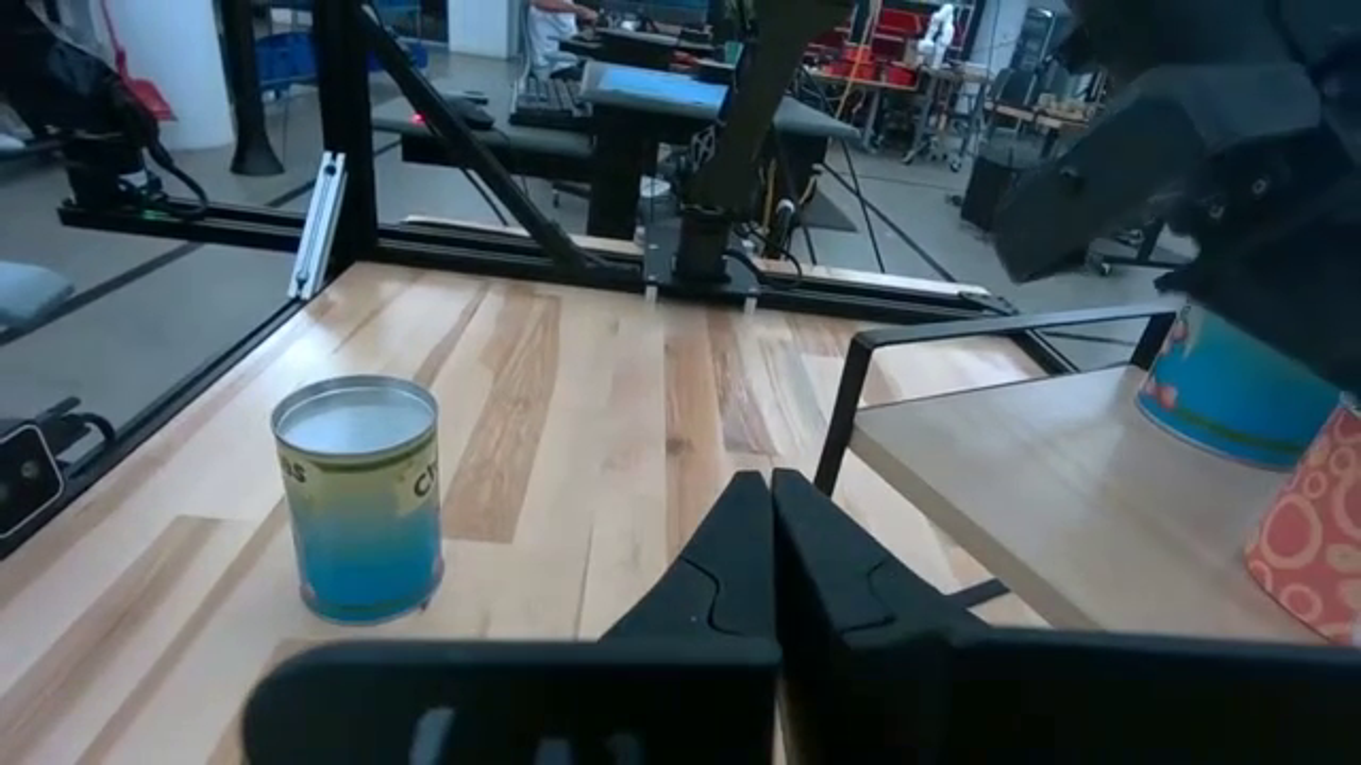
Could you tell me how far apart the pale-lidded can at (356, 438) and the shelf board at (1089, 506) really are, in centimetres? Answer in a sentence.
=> The vector from the pale-lidded can at (356, 438) to the shelf board at (1089, 506) has a length of 28.0cm.
